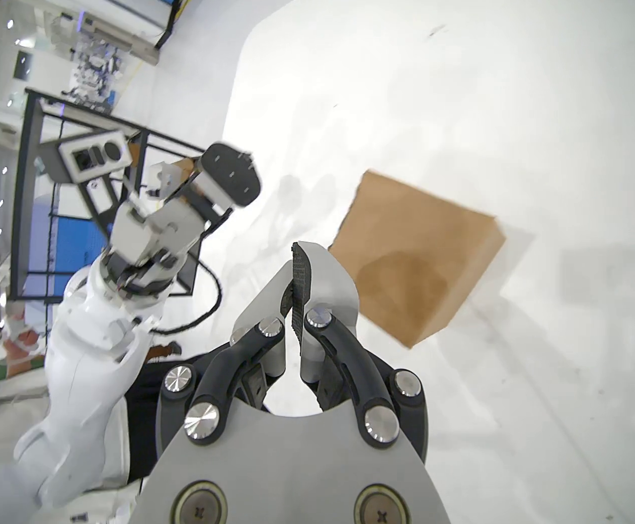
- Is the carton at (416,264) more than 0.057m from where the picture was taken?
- yes
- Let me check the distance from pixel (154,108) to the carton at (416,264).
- Straight line: 3.898m.
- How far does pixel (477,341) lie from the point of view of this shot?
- Roughly 0.184m.
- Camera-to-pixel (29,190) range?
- Estimated at 0.836m.
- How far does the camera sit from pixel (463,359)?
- Approximately 0.190m.
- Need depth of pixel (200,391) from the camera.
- Around 0.062m.
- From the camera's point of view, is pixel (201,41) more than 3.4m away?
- no
